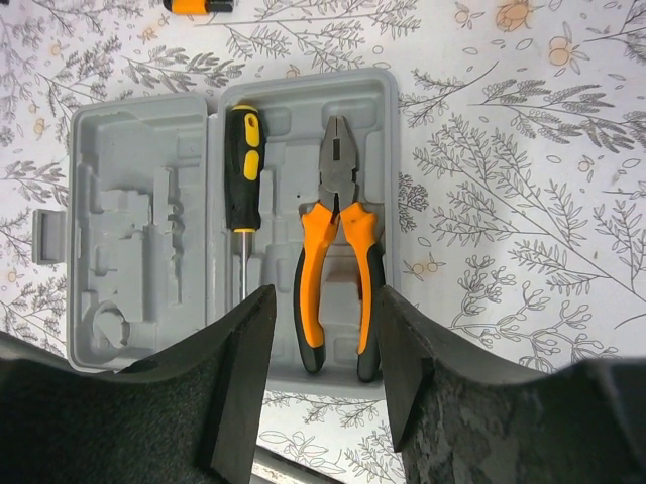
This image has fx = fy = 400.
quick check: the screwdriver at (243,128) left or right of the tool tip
left
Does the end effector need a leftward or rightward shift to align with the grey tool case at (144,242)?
The answer is left.
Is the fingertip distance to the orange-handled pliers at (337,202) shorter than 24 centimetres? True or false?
True.
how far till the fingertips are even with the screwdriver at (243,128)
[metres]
Looks like 0.139 metres.
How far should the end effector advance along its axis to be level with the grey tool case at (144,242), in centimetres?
Close to 10.5 centimetres.
